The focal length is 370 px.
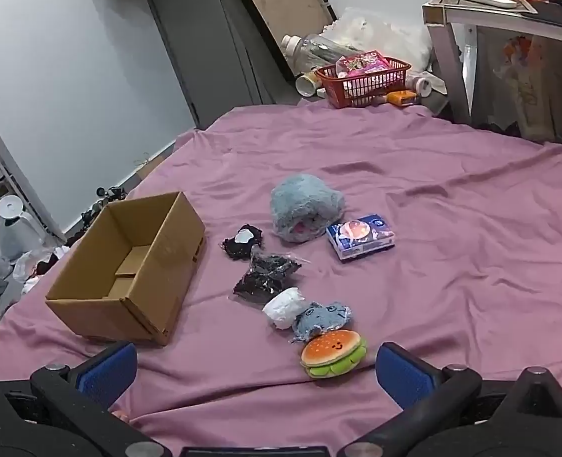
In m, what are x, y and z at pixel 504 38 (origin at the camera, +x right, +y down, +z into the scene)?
(0.608, -0.518, 0.779)

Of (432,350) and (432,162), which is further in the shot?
(432,162)

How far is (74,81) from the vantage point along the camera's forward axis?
1346mm

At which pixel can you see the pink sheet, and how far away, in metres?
[470, 234], 0.430 metres

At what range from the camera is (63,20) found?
1203 millimetres

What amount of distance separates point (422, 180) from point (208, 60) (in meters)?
1.382

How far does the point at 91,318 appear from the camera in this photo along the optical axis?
0.407m

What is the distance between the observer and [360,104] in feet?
2.639

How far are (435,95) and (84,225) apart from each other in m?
1.397

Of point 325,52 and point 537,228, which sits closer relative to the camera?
point 537,228

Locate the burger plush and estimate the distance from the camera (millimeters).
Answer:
(331,353), 312 millimeters

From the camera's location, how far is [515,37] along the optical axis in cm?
72.9

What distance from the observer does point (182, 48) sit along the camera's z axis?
1.623 m

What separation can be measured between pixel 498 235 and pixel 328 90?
543mm

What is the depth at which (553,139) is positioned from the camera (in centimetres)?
75.9

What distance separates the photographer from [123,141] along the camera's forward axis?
162.6 centimetres

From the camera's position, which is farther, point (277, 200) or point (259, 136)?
point (259, 136)

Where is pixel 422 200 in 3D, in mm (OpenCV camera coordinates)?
(194, -40, 485)

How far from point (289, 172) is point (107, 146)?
4.160 ft
